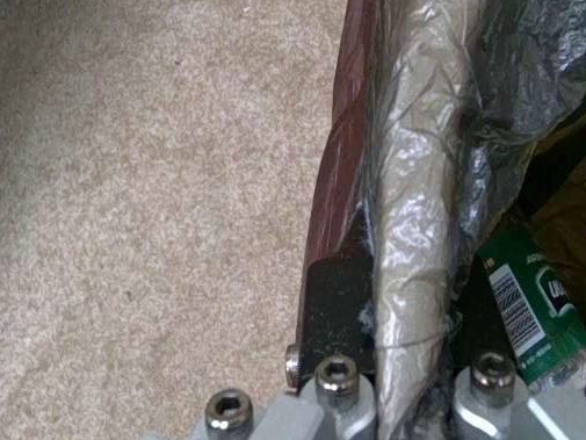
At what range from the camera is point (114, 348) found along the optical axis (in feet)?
1.541

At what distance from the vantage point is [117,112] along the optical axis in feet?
1.901

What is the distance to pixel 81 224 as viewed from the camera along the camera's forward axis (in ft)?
1.734

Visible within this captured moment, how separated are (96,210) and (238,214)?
13.4 cm

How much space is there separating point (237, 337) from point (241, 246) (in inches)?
2.45

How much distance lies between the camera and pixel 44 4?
2.200 ft

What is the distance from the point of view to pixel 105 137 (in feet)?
1.865

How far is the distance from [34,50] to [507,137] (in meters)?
0.620

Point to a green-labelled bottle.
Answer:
(535, 302)

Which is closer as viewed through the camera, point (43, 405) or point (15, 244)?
point (43, 405)

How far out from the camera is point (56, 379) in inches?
18.42

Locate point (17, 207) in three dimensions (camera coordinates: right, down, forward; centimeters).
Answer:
(-25.4, -0.9, 54.8)

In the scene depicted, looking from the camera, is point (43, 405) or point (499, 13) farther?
point (43, 405)

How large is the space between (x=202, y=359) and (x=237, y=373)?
3.1 centimetres

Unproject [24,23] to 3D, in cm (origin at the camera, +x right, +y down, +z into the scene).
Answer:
(-30.1, -16.7, 66.1)

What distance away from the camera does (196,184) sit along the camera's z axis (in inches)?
20.71

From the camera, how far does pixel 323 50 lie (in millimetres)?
570

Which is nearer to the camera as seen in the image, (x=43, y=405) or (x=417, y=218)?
(x=417, y=218)
